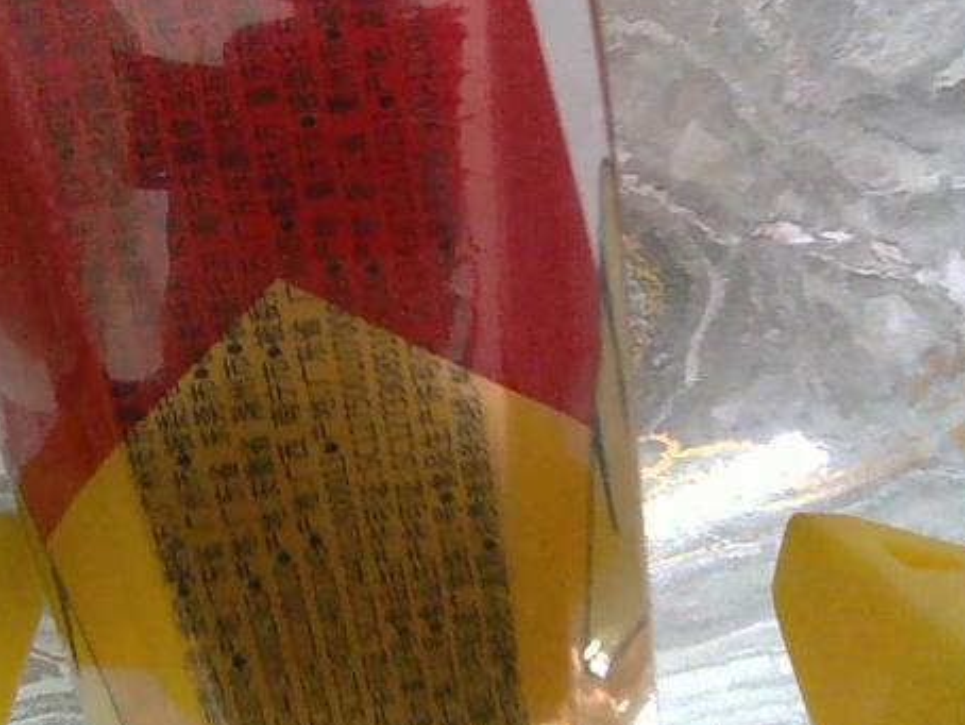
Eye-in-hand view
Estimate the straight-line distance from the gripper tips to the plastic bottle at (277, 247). 4.6 cm
